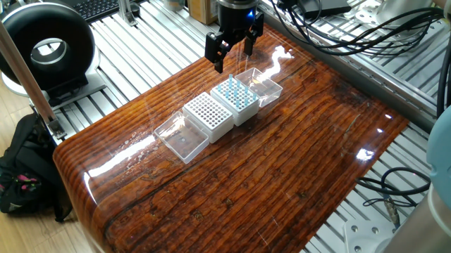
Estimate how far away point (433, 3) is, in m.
0.373
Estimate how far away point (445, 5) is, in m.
0.357
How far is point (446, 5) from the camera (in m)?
0.355
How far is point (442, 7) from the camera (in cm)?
36.3
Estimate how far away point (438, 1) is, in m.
0.360
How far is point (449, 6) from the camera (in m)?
0.352
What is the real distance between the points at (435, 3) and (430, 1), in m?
0.006
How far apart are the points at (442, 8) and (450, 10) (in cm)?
1.2
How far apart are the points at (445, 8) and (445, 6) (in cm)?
0.4
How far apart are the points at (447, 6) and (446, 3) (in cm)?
0.3
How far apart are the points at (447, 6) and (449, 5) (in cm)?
0.4
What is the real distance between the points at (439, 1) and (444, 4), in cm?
0.7
